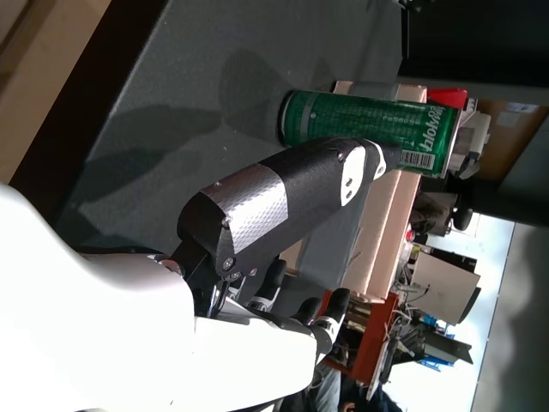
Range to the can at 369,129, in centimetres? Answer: 24.2 centimetres.
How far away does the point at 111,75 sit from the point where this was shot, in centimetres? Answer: 14.4 centimetres.
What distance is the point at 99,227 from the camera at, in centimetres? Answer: 15.1 centimetres.
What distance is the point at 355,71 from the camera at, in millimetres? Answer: 418 millimetres.
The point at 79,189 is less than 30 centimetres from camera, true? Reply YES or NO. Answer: YES.
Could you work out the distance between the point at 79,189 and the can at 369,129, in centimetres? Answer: 18.7 centimetres.
